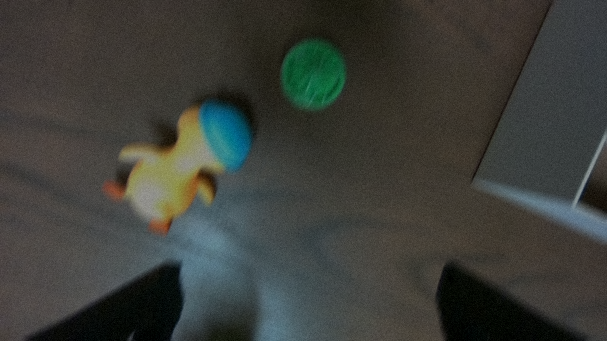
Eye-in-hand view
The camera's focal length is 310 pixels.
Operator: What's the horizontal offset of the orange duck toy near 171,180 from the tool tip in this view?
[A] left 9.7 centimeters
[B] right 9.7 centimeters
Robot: A
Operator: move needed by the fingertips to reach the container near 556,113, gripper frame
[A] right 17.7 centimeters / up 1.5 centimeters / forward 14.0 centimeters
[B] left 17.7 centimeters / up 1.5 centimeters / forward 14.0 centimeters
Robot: A
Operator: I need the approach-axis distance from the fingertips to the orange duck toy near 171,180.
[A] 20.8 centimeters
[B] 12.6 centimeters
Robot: B
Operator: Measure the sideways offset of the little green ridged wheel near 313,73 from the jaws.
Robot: right 0.7 centimeters
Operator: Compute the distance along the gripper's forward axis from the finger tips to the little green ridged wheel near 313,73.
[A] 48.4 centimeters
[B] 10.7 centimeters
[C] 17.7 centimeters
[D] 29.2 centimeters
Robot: C
